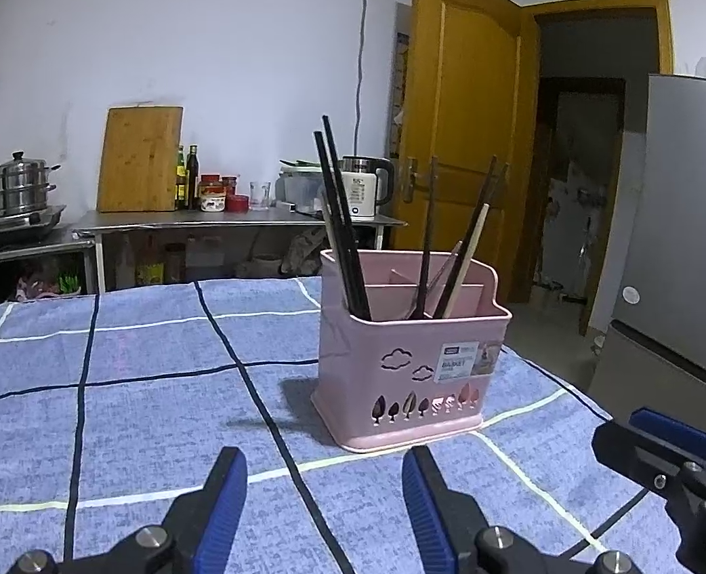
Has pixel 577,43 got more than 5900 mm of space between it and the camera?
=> No
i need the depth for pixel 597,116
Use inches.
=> 110.9 in
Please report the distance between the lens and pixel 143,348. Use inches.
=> 16.7 in
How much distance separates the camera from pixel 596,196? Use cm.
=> 355.3 cm
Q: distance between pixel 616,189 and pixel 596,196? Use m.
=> 1.162 m
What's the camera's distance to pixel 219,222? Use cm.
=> 126.2 cm
